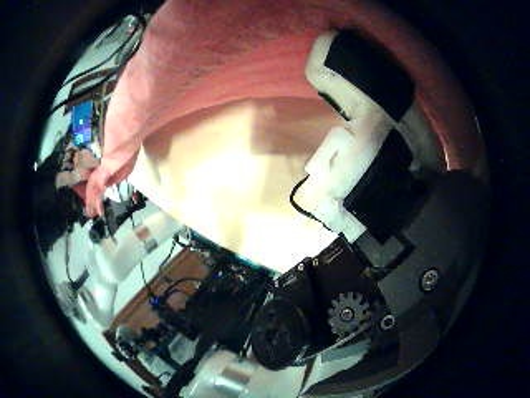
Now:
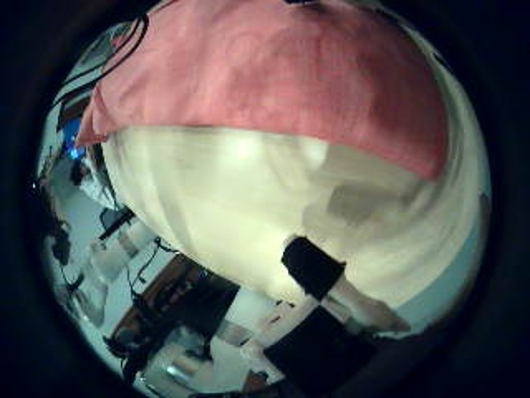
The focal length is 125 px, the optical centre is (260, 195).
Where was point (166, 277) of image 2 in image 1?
[166, 275]
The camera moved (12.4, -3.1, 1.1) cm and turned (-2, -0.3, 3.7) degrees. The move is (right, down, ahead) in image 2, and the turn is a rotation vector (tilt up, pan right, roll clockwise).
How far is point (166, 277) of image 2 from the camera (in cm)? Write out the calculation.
In image 1: (166, 275)
Lens distortion: too large to triangulate
Estimated depth ≈ 119.0 cm
